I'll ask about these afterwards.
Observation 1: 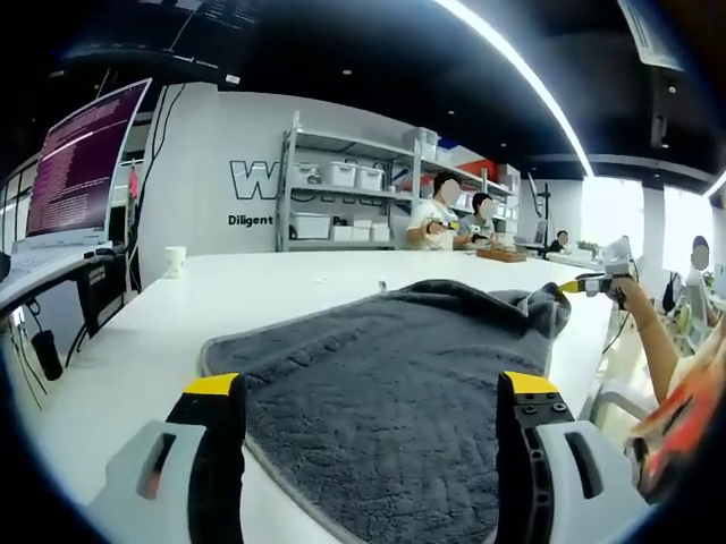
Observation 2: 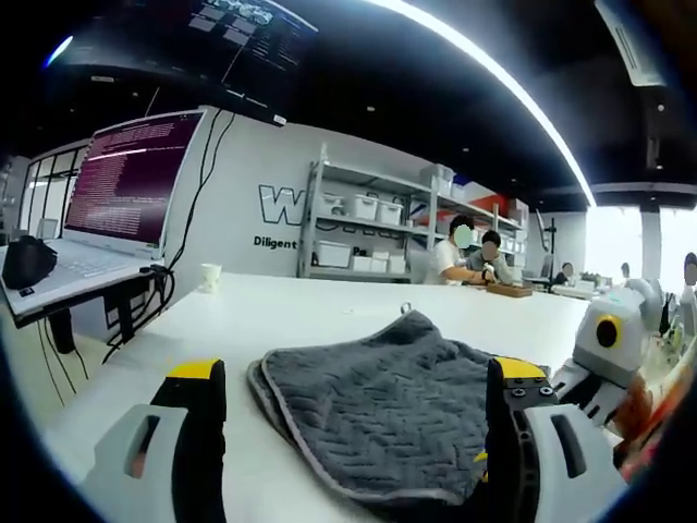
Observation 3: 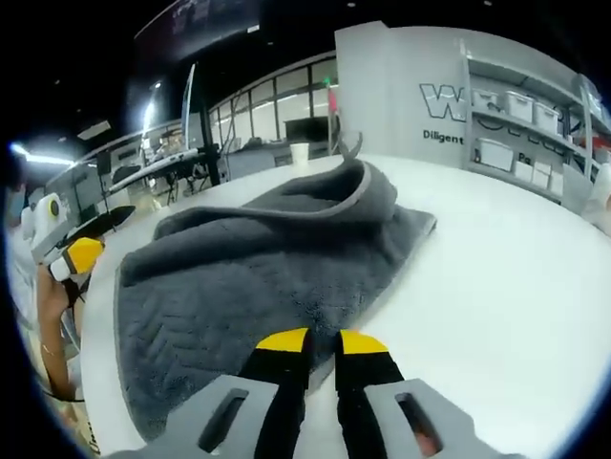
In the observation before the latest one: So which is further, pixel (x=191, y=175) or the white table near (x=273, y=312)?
pixel (x=191, y=175)
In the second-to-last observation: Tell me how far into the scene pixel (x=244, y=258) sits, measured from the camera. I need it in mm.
roughly 2533 mm
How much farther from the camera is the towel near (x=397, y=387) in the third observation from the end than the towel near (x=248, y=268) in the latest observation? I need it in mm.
29 mm
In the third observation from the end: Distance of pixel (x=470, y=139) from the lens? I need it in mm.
roughly 3660 mm
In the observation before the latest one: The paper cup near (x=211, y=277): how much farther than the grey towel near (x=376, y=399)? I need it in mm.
roughly 362 mm
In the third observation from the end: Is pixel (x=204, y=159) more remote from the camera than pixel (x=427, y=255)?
yes
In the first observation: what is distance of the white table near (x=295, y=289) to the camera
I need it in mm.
roughly 503 mm
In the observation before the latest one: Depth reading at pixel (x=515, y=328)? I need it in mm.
roughly 528 mm
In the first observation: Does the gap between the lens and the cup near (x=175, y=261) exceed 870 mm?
no
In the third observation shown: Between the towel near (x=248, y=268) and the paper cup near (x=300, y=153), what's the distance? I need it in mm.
roughly 614 mm
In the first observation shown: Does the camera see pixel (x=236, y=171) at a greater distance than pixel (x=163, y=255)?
yes
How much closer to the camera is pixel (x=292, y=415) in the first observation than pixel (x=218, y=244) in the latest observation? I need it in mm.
25 mm
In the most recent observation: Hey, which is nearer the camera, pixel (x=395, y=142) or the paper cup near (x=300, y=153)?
the paper cup near (x=300, y=153)
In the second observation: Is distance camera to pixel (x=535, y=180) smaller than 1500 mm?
no
